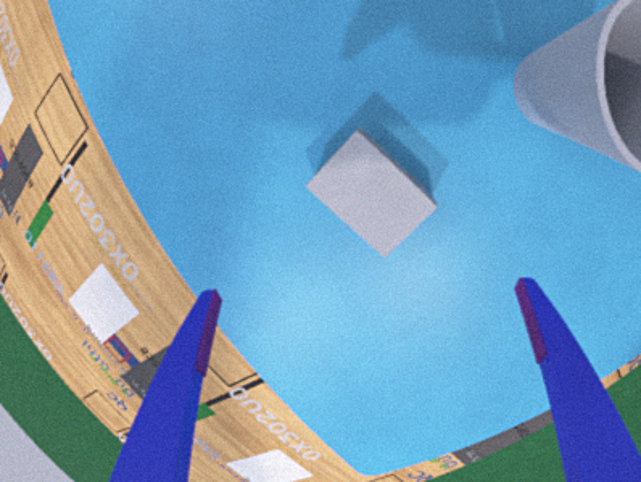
Which is nearer to the camera, would you say: the spot at pixel (142, 349) or the spot at pixel (242, 136)?
Answer: spot at pixel (242, 136)
Which is nearer to the camera, would you say: the block @ (372, 192) or the spot at pixel (496, 477)?
Answer: block @ (372, 192)
Distance of the spot at pixel (521, 232) from the lens, in millimetres? Leave out the unit.
Answer: 216
Any idea how far the spot at pixel (482, 144) is from the spot at pixel (496, 477), in millimetres? Leave out the unit.
Answer: 2215
